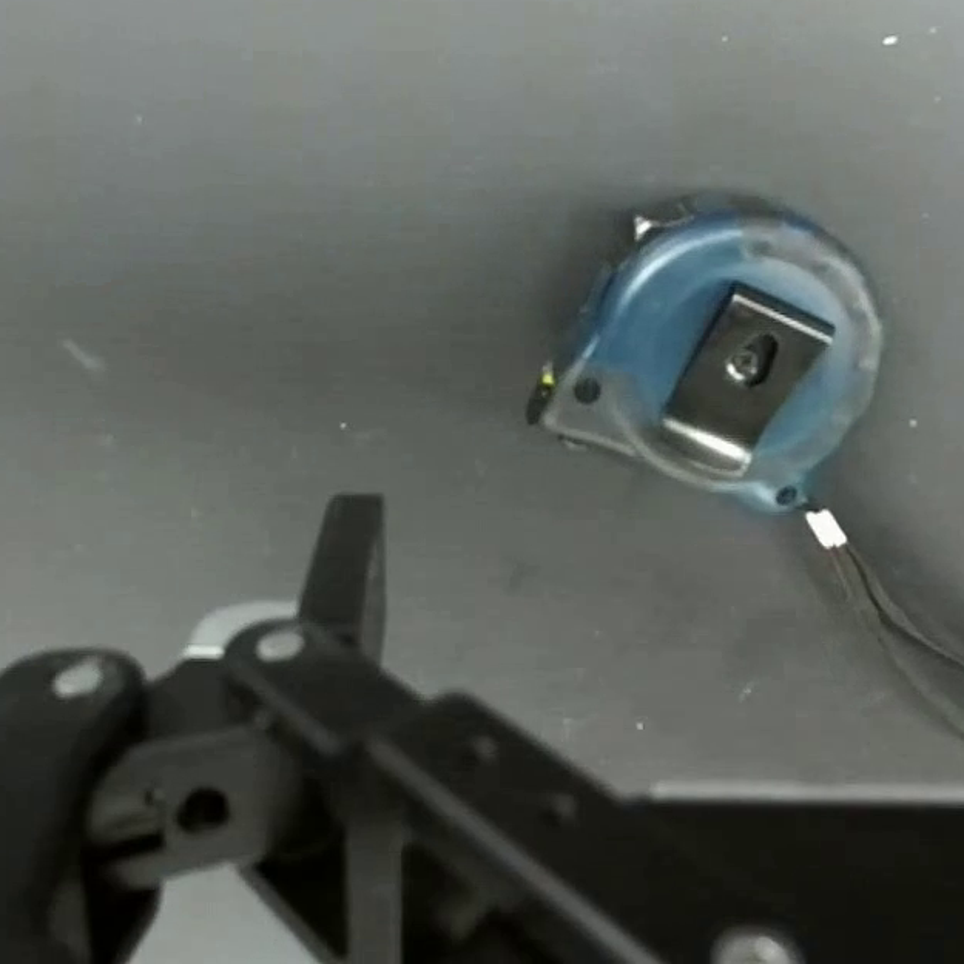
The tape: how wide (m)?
about 0.061 m

